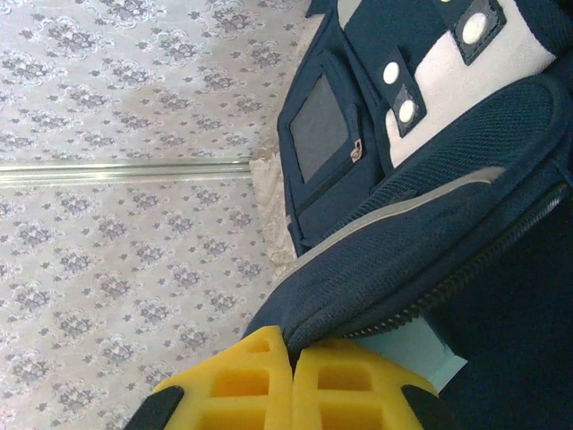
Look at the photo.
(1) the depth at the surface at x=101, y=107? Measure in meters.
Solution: That's 0.565 m.
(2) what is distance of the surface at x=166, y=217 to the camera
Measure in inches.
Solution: Around 28.6 in.
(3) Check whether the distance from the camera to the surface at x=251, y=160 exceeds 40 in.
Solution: No.
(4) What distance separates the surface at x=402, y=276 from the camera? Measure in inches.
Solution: Around 3.1 in.
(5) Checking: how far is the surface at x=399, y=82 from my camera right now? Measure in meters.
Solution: That's 0.227 m.
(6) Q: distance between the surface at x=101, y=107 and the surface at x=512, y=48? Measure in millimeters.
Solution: Roughly 584 mm.
